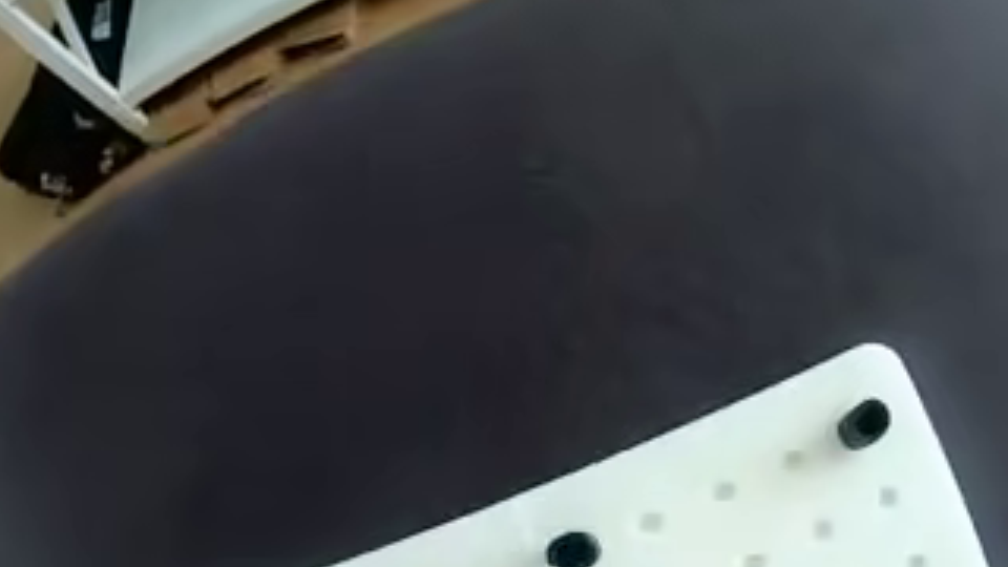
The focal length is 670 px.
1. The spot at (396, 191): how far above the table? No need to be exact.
Approx. 0 millimeters.
